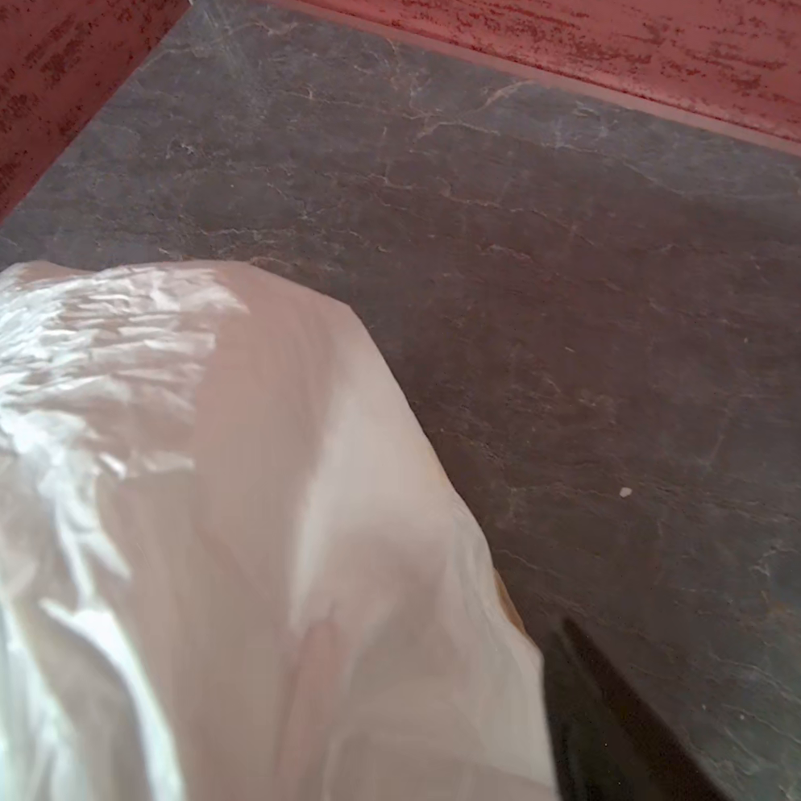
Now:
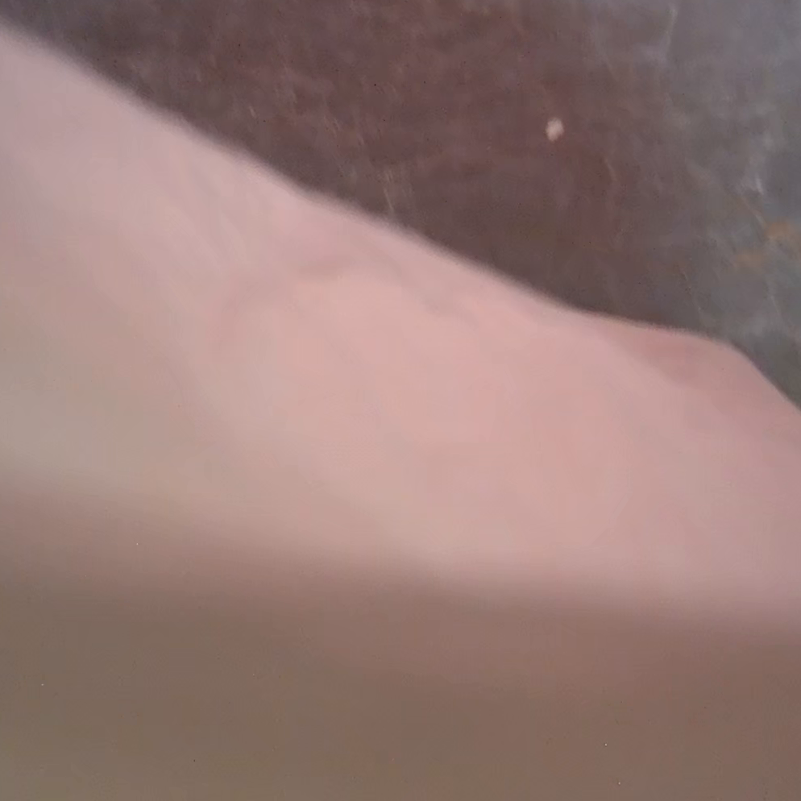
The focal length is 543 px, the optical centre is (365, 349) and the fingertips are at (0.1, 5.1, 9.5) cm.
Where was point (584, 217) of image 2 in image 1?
[636, 556]
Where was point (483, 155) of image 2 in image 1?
[576, 495]
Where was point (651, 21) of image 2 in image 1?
[703, 439]
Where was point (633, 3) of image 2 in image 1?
[692, 425]
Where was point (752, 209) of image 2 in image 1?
[759, 587]
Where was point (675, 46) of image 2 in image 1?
[718, 460]
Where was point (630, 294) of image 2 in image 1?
[659, 619]
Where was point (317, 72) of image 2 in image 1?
[483, 417]
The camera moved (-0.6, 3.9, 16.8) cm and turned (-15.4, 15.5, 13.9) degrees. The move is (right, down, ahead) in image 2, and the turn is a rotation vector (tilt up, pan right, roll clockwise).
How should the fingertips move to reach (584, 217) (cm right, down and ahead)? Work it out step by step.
Match in image 1: (636, 556)
Lens distortion: small, but non-square pixels can throw off triangulation
Depth by eye ≈ 21.8 cm
Right of the camera ≈ 8.8 cm
Down from the camera ≈ -4.9 cm
From the fingertips = (right, down, depth) - fingertips = (8.8, -4.9, 21.8) - (0.1, 5.1, 9.5) = (8.7, -10.0, 12.3) cm
Would the fingertips close on that exact spot? no
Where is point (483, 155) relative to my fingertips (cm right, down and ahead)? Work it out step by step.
Match in image 1: (576, 495)
Lens distortion: small, but non-square pixels can throw off triangulation
Depth by eye ≈ 22.2 cm
Right of the camera ≈ 4.8 cm
Down from the camera ≈ -7.4 cm
From the fingertips = (right, down, depth) - fingertips = (4.8, -7.4, 22.2) - (0.1, 5.1, 9.5) = (4.7, -12.5, 12.7) cm
Would the fingertips close on that exact spot? no
